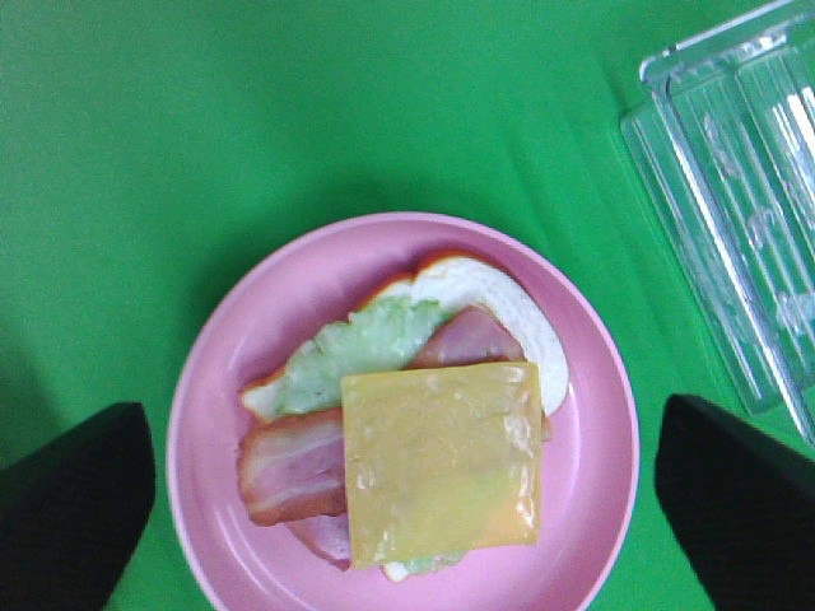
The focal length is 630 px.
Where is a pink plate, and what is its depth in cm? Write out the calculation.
Pixel: (252, 567)
Edges: (172, 411), (634, 411)
Apparent span = 634 - 172 = 462 px
Actual span: about 20.6 cm
Depth = focal length * actual span / apparent span = 630 * 20.6 / 462 = 28.1 cm
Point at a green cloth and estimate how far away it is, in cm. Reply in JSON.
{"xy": [182, 136], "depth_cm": 29.4}
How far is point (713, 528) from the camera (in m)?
0.10
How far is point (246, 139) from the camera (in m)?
0.30
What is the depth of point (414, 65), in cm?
31.6
